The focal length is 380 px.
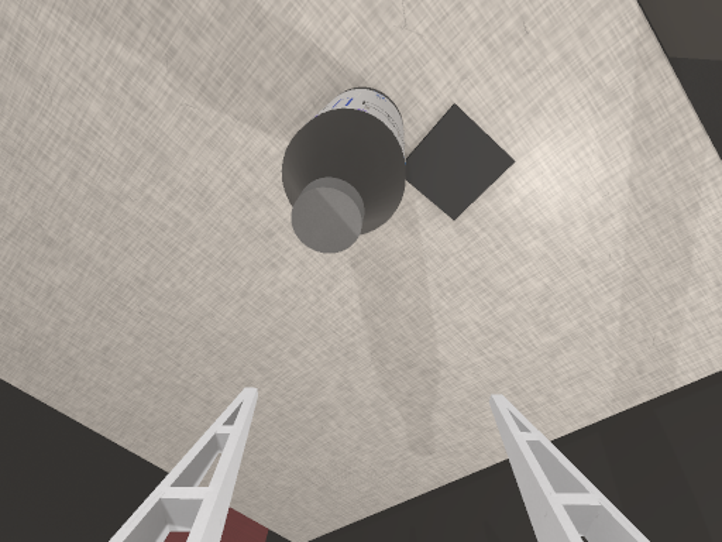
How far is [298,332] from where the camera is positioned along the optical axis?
0.435 metres

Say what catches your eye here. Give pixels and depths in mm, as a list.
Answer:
- tile [456,163]: 318 mm
- bottle [349,160]: 176 mm

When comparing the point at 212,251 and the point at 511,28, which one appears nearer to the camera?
the point at 511,28

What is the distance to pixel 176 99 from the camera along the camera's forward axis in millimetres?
316

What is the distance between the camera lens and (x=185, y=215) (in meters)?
0.371

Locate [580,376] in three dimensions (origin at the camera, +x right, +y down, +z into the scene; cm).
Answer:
(24.8, 11.9, 43.2)

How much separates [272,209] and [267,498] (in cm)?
51.1

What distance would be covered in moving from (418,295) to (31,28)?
39.3 centimetres

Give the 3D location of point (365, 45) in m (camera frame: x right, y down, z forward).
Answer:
(0.004, -0.167, 0.285)

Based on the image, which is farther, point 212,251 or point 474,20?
point 212,251

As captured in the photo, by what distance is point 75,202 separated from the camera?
0.374 metres

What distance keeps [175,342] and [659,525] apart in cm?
58.2

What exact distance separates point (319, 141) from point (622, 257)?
31.6 centimetres

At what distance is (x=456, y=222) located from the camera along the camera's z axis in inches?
13.79

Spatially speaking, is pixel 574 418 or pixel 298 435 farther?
pixel 298 435

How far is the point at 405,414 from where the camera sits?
0.491m

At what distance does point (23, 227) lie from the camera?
15.53 inches

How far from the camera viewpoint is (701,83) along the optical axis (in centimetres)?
95.3
